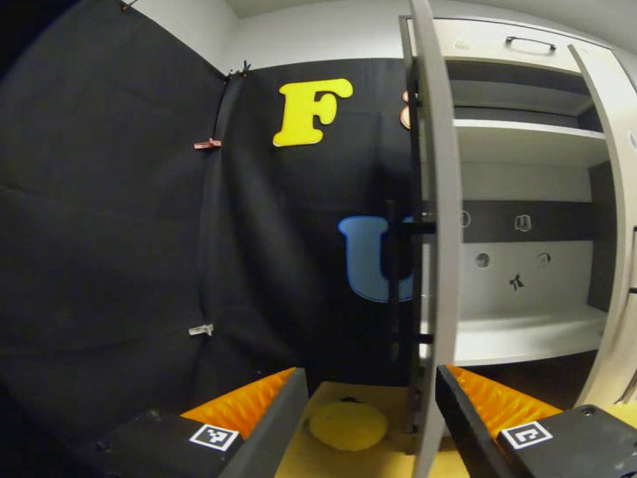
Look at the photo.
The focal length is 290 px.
Question: Please report the distance between the lens and the surface at (282, 317). Use mm.
Answer: 961 millimeters.

Question: From the camera, how far is the surface at (189, 131)? Use mm.
Answer: 832 millimeters.

Question: which is nearer, the surface at (286, 378) or the surface at (212, 313)
Answer: The surface at (286, 378).

Question: At what distance from the camera does the surface at (206, 130) appear? Use mm.
Answer: 914 millimeters.

